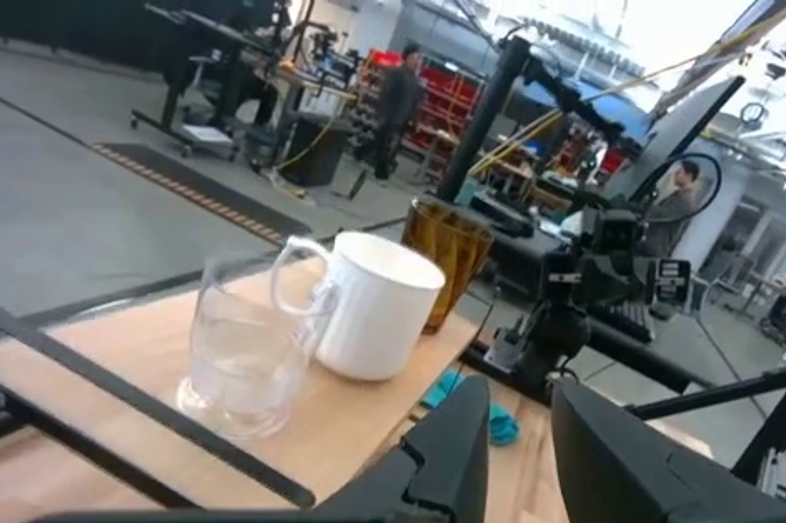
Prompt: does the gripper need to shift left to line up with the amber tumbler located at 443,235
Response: Yes.

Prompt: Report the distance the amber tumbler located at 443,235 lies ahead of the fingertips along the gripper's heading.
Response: For the fingertips to be even with the amber tumbler located at 443,235, the arm must advance 43.2 cm.

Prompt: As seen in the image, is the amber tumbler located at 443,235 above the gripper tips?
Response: Yes.

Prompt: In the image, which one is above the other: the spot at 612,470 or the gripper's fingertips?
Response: The gripper's fingertips appear above the spot at 612,470 in the image.

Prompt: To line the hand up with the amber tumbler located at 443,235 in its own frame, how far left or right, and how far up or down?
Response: In the gripper frame, pointing the fingers straight at the amber tumbler located at 443,235 calls for a shift of 4.1 cm to the left and 6.3 cm down.

